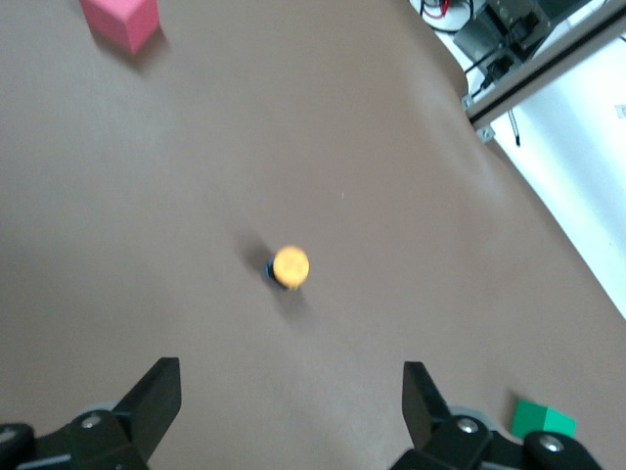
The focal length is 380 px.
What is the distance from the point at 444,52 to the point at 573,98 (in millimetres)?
289

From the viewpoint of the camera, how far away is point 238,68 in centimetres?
50.4

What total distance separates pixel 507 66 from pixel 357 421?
1.906 ft

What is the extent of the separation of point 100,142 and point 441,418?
461mm

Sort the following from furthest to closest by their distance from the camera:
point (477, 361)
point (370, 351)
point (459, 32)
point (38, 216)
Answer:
point (459, 32), point (477, 361), point (370, 351), point (38, 216)

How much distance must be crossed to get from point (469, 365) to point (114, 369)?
17.26 inches

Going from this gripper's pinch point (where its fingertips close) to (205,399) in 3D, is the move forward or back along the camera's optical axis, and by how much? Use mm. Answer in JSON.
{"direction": "forward", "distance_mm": 249}

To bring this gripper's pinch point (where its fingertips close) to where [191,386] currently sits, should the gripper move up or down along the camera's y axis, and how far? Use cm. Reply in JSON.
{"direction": "down", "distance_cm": 9.8}

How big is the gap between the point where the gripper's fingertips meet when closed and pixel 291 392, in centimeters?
30.1

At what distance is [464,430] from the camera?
10.2cm

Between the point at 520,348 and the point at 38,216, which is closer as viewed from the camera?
the point at 38,216

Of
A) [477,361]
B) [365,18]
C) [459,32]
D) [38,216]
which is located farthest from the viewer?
[459,32]

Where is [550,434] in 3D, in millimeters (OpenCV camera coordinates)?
(61, 50, 97)

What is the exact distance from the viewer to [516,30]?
0.565 metres

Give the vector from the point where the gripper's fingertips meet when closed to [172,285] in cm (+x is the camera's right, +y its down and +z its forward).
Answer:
(-15.2, -1.0, 26.3)

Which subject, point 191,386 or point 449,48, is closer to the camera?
point 191,386

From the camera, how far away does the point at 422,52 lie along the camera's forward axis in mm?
593

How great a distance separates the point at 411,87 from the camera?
1.893 ft

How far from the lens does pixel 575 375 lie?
56.4 centimetres

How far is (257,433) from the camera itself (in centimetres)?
42.2

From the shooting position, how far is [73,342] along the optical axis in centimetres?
38.8

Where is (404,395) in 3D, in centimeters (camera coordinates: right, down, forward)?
(3.5, 6.1, 14.8)

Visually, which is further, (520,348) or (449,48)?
(449,48)

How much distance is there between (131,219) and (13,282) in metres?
0.128

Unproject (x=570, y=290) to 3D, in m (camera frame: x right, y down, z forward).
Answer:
(0.402, 0.081, 0.593)

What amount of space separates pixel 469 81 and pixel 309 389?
54.3cm

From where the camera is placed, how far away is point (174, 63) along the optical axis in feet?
1.570
